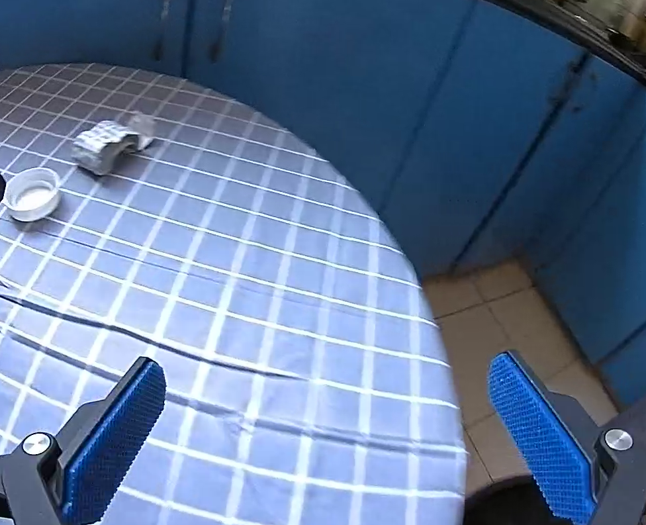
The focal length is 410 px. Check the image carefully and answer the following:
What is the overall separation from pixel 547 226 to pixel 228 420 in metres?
1.26

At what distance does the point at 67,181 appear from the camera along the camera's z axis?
23.2 centimetres

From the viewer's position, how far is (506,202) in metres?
0.94

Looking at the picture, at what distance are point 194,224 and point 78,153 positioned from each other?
10.1 centimetres

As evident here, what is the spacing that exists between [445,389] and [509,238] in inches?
41.05

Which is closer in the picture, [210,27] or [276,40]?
[210,27]

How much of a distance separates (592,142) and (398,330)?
1.01 m

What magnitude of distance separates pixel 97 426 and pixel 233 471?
0.10 metres

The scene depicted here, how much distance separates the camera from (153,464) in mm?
149

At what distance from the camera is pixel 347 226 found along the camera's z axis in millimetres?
275

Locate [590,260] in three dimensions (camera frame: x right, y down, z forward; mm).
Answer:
(799, 4, 1030)

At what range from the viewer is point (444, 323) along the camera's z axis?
1051mm

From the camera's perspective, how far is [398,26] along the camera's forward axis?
45.8 cm

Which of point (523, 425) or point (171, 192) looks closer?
point (523, 425)

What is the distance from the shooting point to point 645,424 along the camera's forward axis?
0.69m

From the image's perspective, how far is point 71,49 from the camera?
0.32 metres

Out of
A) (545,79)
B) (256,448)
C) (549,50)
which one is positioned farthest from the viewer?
(545,79)

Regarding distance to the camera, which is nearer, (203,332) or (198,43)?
(203,332)

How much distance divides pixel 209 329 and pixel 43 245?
114 millimetres

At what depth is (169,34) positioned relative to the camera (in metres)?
0.36

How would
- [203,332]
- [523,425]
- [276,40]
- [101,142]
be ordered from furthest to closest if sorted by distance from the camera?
[276,40], [101,142], [203,332], [523,425]

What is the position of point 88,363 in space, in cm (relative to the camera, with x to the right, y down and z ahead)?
(-11.2, 4.9, 16.8)

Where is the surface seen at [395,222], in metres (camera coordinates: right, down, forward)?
(0.148, -0.082, 0.819)
